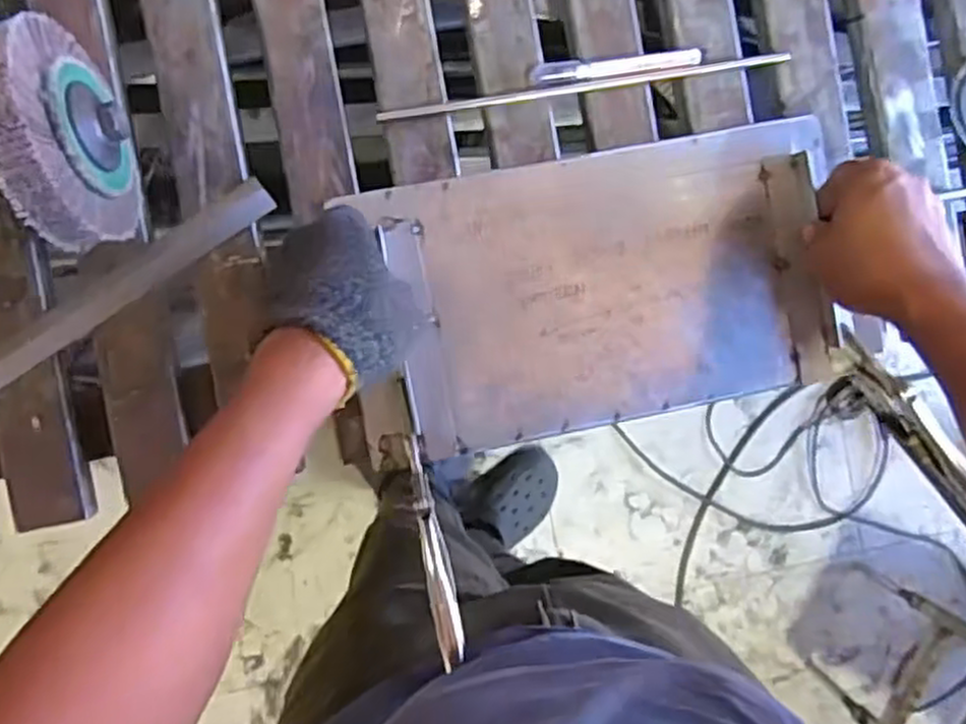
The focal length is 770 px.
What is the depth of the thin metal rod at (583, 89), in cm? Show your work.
Opposite edges: (377, 120), (789, 55)
True size across the view ≈ 31.2 cm
Apparent size = sqrt((789 - 377)^2 + (120 - 55)^2) = 417 px
Distance = focal length * true size / apparent size = 770 * 31.2 / 417 = 57.6 cm
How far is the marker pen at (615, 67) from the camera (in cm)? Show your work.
Opposite edges: (529, 78), (702, 60)
True size across the view ≈ 13.0 cm
Apparent size = sqrt((702 - 529)^2 + (78 - 60)^2) = 174 px
Distance = focal length * true size / apparent size = 770 * 13.0 / 174 = 57.5 cm
